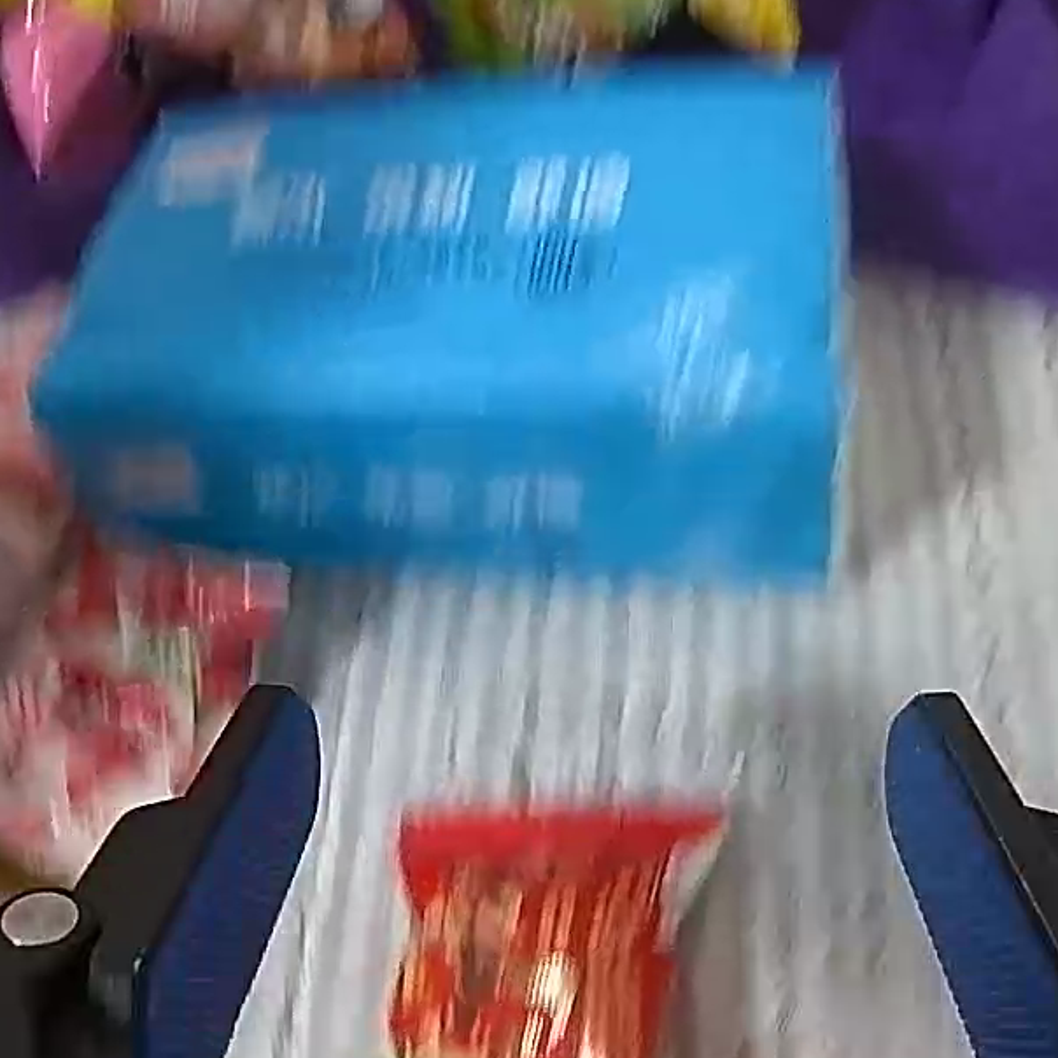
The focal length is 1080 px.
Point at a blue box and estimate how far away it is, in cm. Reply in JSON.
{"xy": [458, 326], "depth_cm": 17.9}
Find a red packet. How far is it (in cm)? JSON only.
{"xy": [536, 992], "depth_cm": 14.5}
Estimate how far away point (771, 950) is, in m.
0.16
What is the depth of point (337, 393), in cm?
17.8
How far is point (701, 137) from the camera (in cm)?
19.8
